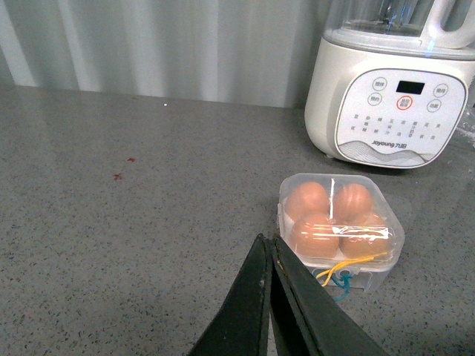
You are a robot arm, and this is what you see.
### Which side of the image has the box @ column 335, row 220 in it, left or right?
Right

### If an object sitting exactly at the photo's centre swapped places with the box @ column 335, row 220, which way would the box @ column 335, row 220 move, left or right?
Left

